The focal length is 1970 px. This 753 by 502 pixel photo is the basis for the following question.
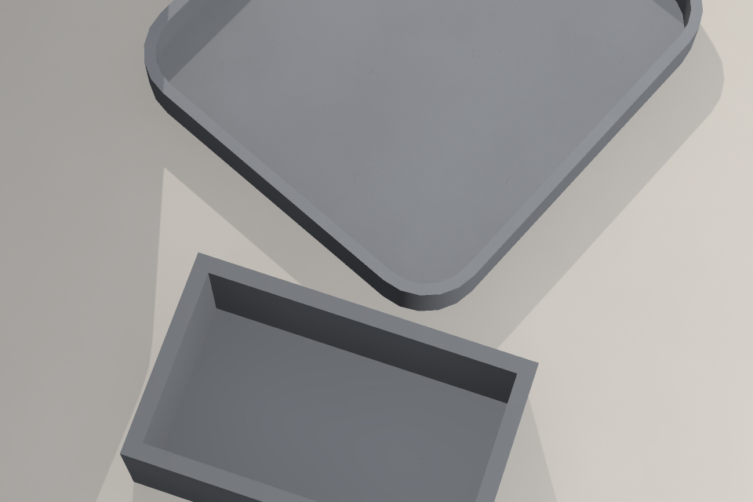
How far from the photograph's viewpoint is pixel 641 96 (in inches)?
32.75

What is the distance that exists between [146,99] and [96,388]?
13.0cm

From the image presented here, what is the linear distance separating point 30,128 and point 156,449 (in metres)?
0.173

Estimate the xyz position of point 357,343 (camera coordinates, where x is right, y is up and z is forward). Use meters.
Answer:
(-0.008, -0.038, 0.796)

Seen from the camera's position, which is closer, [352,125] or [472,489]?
[472,489]

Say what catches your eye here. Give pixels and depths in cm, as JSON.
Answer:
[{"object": "tray", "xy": [318, 401], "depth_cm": 80.3}]

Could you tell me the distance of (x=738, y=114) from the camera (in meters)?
0.850

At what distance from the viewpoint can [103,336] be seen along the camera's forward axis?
815 mm

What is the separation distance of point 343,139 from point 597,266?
0.121 metres

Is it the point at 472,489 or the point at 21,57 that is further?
the point at 21,57

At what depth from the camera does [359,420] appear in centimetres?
80.1

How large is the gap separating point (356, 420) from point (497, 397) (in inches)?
2.29

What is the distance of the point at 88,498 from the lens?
0.792 meters

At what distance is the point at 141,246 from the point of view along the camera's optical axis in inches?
32.59

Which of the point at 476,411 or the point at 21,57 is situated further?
the point at 21,57

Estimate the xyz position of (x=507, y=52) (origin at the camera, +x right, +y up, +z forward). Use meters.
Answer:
(0.057, 0.086, 0.855)

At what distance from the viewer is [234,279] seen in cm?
77.1

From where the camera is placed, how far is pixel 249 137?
33.12 inches
